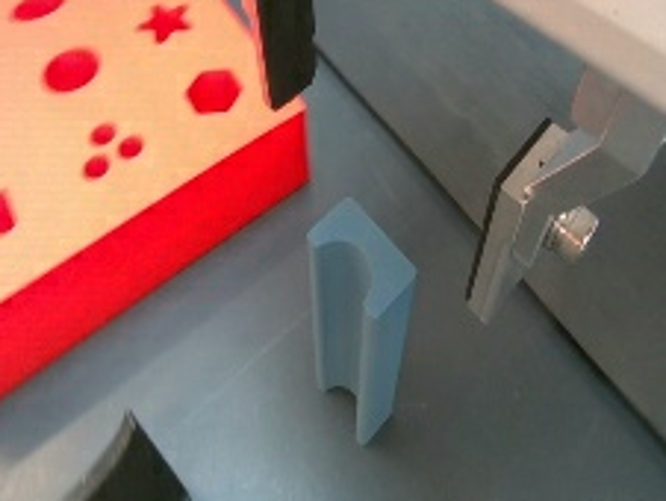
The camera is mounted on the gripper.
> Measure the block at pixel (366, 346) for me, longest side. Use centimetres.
Approximately 10.2 cm.
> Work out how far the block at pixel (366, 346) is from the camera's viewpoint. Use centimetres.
Approximately 17.7 cm.
